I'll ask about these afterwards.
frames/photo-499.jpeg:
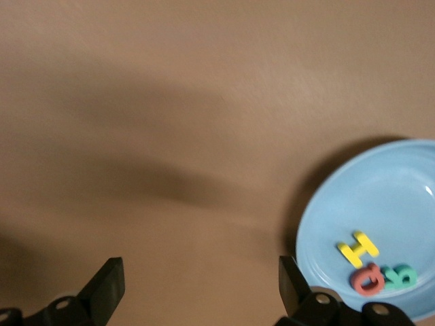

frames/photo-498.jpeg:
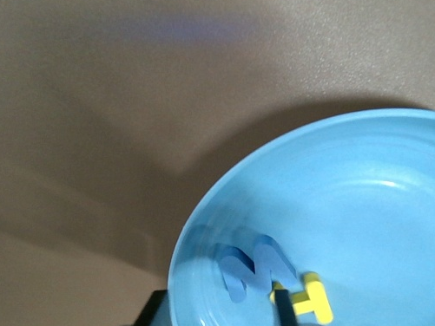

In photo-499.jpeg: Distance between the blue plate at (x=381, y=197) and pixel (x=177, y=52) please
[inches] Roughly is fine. 9
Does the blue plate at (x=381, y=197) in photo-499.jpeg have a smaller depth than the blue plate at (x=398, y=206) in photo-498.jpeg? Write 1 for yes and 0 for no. 0
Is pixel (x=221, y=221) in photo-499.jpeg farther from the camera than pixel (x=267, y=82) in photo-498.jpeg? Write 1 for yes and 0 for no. 1
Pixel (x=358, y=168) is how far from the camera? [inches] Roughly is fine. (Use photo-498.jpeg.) 6
